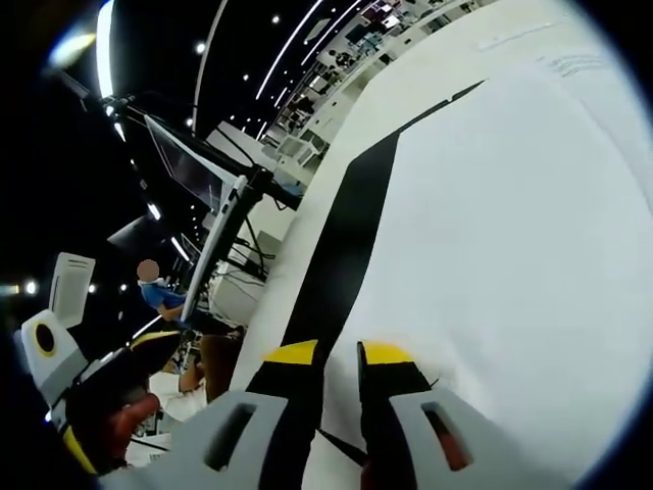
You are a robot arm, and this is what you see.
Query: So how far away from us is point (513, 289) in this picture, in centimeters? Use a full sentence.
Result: Point (513, 289) has a depth from the camera of 6 centimeters.
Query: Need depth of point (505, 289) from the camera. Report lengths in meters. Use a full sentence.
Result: The distance from the camera to point (505, 289) is 0.07 meters.
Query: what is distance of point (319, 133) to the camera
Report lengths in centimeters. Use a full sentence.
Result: Along the camera's viewing axis, point (319, 133) is 248 centimeters out.
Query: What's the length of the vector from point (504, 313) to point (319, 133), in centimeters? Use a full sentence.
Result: A straight line from point (504, 313) to point (319, 133) would be 287 centimeters long.
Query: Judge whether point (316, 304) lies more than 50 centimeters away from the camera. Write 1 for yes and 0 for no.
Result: 0
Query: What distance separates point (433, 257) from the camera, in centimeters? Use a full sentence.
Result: The range from the camera to point (433, 257) is 11 centimeters.
